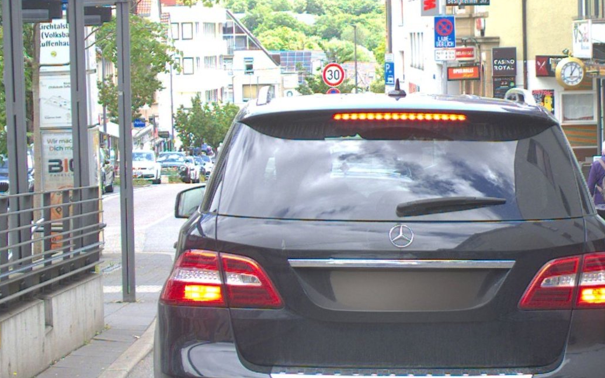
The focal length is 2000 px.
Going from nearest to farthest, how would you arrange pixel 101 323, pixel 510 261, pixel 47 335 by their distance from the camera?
pixel 510 261 < pixel 47 335 < pixel 101 323

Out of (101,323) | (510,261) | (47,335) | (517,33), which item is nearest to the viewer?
(510,261)

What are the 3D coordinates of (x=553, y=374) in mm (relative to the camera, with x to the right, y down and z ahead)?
(919, 675, 7321)

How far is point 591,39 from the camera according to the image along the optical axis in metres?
56.8

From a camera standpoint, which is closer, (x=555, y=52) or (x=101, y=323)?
(x=101, y=323)

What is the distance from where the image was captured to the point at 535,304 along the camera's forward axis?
286 inches

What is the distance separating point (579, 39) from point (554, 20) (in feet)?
2.91

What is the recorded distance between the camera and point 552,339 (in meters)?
7.36

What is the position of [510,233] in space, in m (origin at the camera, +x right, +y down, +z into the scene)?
(0.77, 0.16, 7.37)

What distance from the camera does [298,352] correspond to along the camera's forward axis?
7338mm

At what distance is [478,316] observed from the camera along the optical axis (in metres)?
7.43

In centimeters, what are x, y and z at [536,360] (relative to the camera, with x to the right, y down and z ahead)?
(86, 63, 736)

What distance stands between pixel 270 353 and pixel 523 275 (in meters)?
0.98

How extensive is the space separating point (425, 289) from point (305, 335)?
474 mm

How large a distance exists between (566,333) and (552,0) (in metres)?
50.0

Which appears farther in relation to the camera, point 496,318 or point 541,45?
point 541,45

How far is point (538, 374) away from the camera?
738cm

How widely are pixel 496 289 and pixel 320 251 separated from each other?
66cm

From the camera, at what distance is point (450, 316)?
24.4 feet

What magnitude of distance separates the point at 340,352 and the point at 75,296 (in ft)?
22.7

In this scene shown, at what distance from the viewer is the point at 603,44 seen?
49.2m

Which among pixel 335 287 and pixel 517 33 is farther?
pixel 517 33

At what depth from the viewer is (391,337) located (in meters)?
7.41
